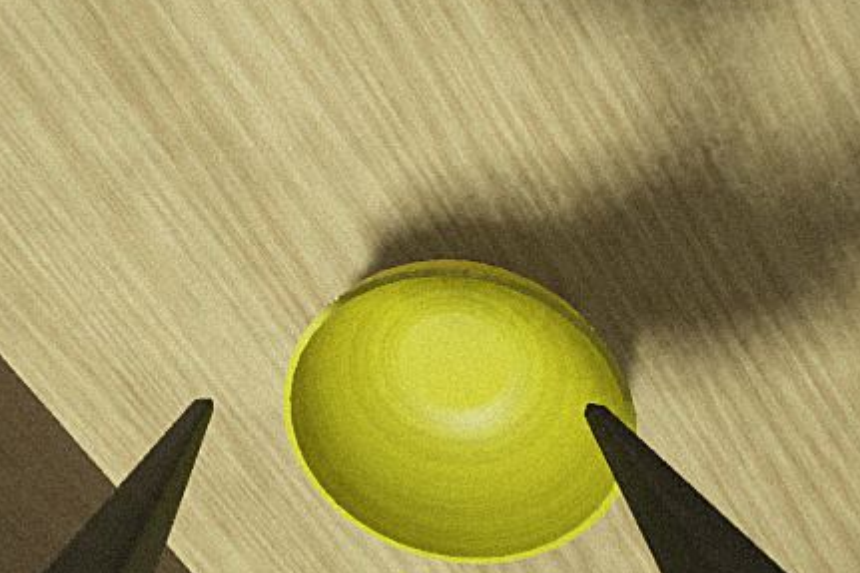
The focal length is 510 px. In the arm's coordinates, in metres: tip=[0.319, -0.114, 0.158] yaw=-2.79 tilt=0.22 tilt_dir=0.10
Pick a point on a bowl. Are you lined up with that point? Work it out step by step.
Bowl: at (455, 412)
Going straight down, the gripper lands at: (432, 280)
Error right in the image ≈ 0.014 m
Error up in the image ≈ -0.071 m
Image right, in the arm's axes = (cos(yaw), sin(yaw)) = (cos(-2.79), sin(-2.79)) = (-0.939, -0.344)
Image up, in the arm's axes = (-sin(yaw), cos(yaw)) = (0.344, -0.939)
Move = error right * image right + error up * image up = 0.014 * (-0.939, -0.344) + (-0.071) * (0.344, -0.939) = (-0.038, 0.062) m
Target = tip + move = (0.319, -0.114) + (-0.038, 0.062) = (0.281, -0.052) m
Length of the move = sqrt((-0.038)^2 + 0.062^2) = 0.073 m
Lined up (within 0.02 m)? 0.073 >= 0.02, so no
